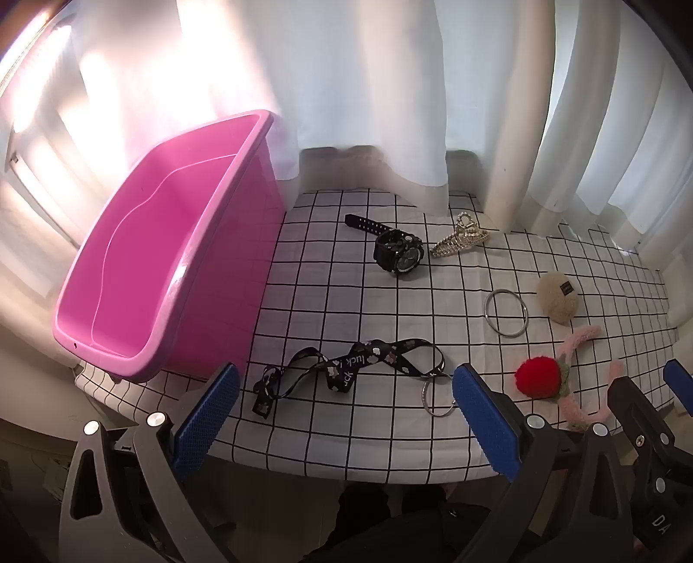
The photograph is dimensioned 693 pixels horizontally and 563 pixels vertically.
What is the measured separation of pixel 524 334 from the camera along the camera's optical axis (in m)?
0.303

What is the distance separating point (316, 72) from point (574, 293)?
19.03 inches

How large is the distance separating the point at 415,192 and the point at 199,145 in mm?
357

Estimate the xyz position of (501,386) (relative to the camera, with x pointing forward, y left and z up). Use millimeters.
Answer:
(276, -195, -123)

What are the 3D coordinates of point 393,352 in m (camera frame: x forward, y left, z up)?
(0.290, -0.054, -0.071)

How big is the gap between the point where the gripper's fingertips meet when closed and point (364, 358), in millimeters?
191

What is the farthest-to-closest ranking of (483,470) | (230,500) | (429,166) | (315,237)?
(230,500), (315,237), (429,166), (483,470)

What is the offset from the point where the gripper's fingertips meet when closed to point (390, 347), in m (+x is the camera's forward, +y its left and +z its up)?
(0.162, -0.050, -0.031)

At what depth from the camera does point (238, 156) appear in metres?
0.235

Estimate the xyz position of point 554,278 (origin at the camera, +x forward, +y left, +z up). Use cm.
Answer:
(29.5, -29.9, 1.5)

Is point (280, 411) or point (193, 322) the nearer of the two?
point (193, 322)

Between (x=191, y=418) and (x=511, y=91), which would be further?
(x=511, y=91)

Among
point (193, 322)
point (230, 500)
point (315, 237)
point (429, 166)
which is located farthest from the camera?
point (230, 500)

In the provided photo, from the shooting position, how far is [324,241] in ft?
1.331

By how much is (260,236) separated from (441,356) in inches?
11.08

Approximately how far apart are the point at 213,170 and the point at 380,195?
295mm

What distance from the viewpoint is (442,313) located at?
1.089 feet

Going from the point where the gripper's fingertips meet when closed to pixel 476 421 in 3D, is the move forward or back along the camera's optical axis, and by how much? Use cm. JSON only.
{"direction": "back", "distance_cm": 4.7}

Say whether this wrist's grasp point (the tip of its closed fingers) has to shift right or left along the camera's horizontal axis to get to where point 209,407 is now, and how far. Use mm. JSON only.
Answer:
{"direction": "left", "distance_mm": 49}

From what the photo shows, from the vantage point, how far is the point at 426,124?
10.39 inches

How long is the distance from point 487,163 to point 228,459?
0.558 meters

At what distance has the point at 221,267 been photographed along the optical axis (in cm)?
23.9

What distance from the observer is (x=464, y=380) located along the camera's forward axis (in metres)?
0.098

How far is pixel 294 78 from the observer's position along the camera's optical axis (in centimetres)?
28.7

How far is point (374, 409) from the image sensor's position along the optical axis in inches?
11.24

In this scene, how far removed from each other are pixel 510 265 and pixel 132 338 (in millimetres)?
601

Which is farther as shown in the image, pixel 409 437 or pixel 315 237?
pixel 315 237
